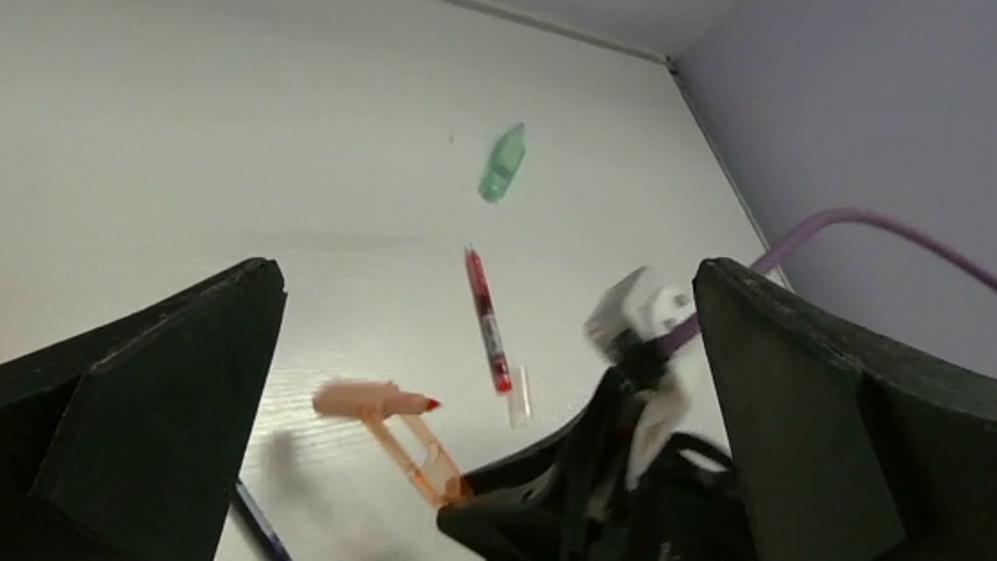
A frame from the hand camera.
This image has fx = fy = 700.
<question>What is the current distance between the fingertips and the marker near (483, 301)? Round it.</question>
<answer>15 in.</answer>
